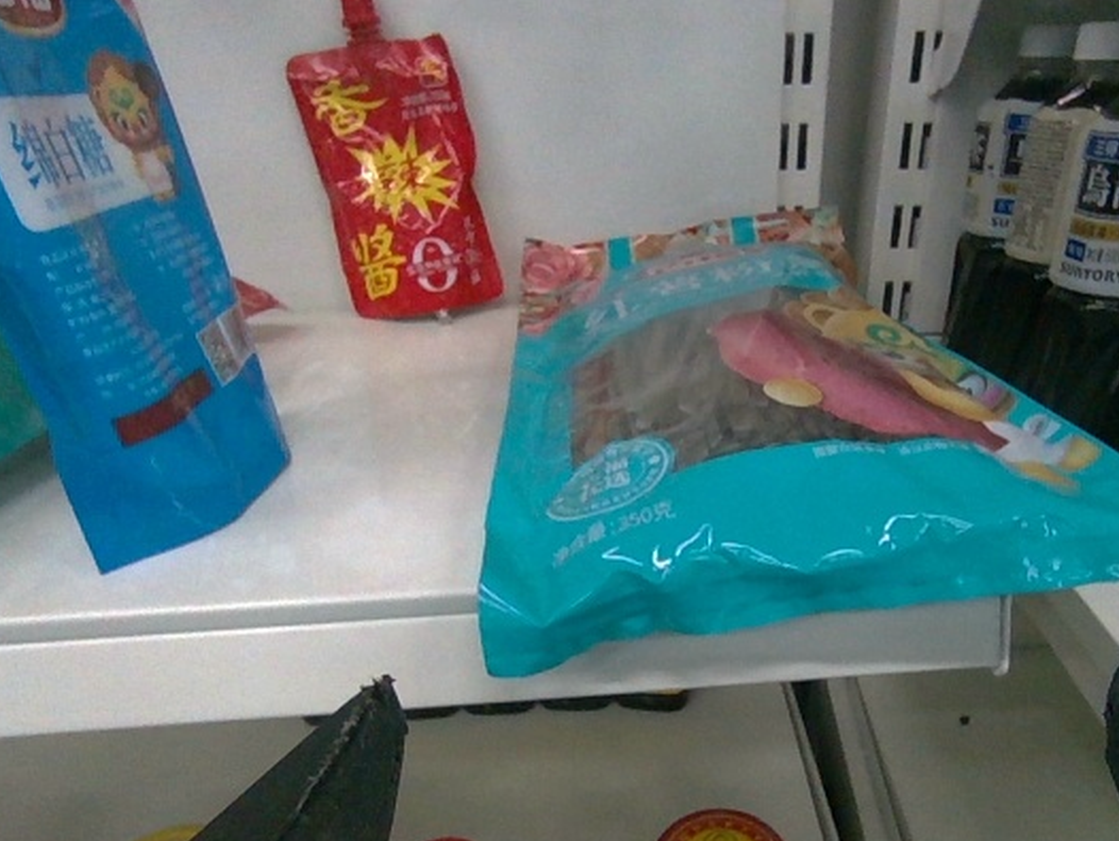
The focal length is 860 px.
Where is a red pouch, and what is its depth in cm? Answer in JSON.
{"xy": [398, 179], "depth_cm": 49.5}
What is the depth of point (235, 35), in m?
0.468
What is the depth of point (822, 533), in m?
0.237
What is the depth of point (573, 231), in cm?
53.9
